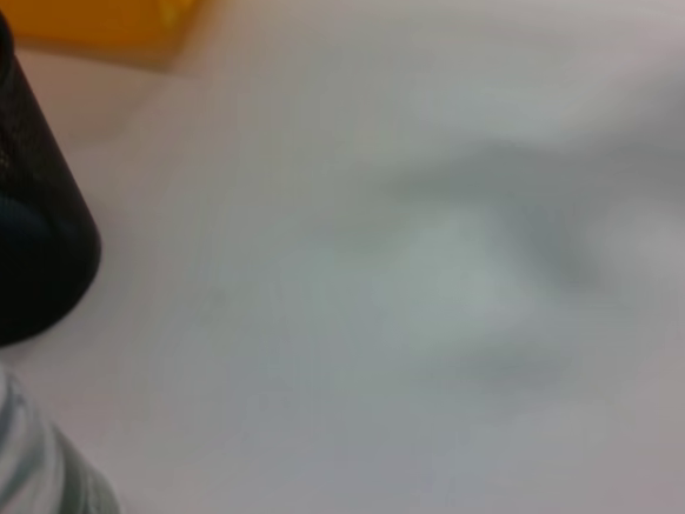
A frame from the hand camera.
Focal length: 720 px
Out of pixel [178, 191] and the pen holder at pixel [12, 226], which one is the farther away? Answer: pixel [178, 191]
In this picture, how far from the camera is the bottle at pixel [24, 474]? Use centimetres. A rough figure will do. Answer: 14
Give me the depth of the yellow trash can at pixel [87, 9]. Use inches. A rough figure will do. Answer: 13
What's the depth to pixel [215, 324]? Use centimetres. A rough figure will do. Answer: 28
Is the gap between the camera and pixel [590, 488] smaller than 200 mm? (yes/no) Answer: No
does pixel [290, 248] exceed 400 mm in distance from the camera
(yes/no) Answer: No
